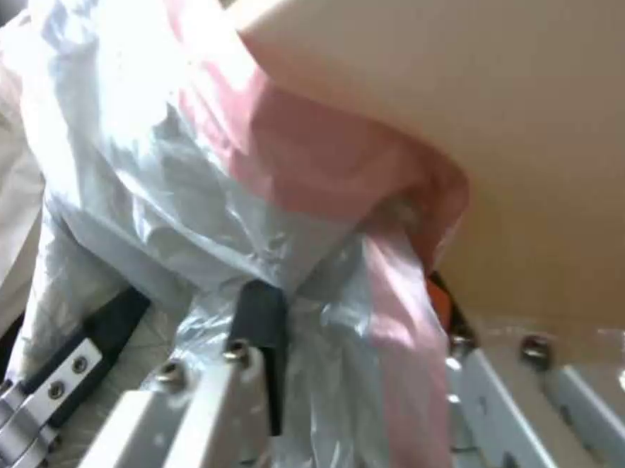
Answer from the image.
Q: The surface at (38, 460) further away than the surface at (71, 289)? Answer yes or no.
A: No.
Q: How much distance separates the camera from the surface at (12, 74)? Reply in plain English.
A: From the viewpoint of this photo, the surface at (12, 74) is 17.0 inches away.
Q: The surface at (88, 157) is how far from the camera? Reply in plain English.
A: The surface at (88, 157) sits 4.3 inches from the camera.
Q: Assess if the surface at (2, 332) is at a larger distance from the camera than the surface at (44, 313). Answer yes or no.
A: Yes.
Q: Tell me if the surface at (66, 402) is nearer to the camera than 3.2 inches. Answer yes or no.
A: No.
